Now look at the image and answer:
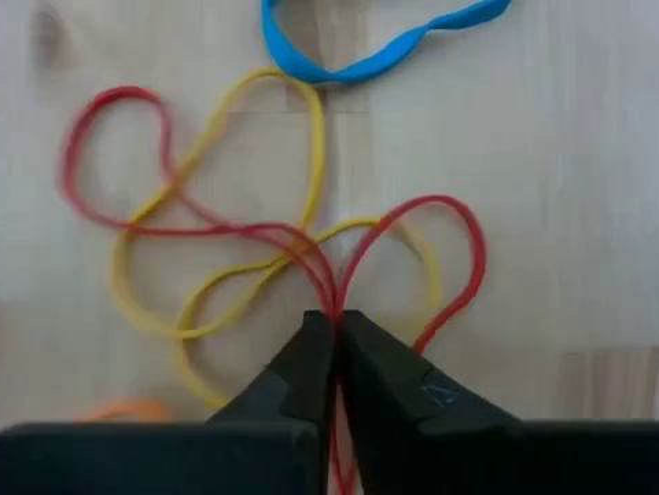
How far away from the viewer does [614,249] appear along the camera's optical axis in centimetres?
12.7

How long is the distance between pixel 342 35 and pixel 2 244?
0.103 metres

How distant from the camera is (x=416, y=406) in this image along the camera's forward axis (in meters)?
0.063

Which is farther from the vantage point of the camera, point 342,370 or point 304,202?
point 304,202

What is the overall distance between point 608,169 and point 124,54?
136mm

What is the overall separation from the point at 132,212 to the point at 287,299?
0.045 m

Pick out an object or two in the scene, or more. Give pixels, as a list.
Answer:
- thin red rubber band (128, 94)
- yellow band (313, 138)
- blue band (375, 62)

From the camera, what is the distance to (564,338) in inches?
4.83

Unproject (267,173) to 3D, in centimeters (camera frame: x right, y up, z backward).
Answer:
(-1.6, 1.9, -11.5)

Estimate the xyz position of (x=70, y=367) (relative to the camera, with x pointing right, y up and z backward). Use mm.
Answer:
(-63, -29, -103)

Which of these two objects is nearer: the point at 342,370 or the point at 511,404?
the point at 342,370

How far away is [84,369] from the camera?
104mm

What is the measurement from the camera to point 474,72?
12.7 centimetres

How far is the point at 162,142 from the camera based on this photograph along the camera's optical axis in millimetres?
112

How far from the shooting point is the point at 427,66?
4.91 inches

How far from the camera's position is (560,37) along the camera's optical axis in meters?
0.132

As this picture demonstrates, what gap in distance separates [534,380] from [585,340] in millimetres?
18
